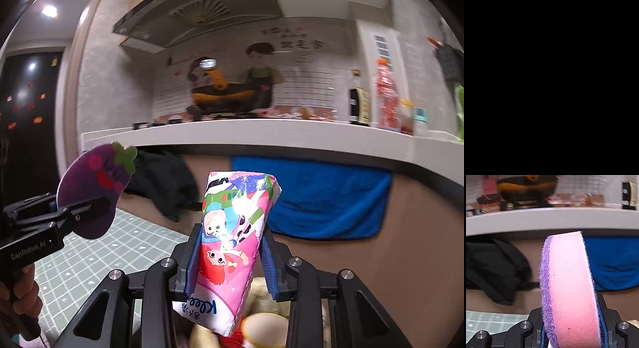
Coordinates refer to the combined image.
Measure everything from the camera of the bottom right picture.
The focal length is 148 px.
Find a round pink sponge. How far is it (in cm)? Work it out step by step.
Position in the image: (568, 295)
Endpoints: (541, 301), (594, 288)
Span in the image = sqrt((594 - 541)**2 + (301 - 288)**2) = 55 px
Real span ~ 2.9 cm
Depth = focal length * real span / span in the image = 148 * 2.9 / 55 = 7.8 cm
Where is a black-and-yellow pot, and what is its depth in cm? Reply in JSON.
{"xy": [527, 189], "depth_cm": 52.7}
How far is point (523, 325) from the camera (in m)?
0.077
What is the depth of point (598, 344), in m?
0.070
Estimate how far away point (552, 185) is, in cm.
58.5
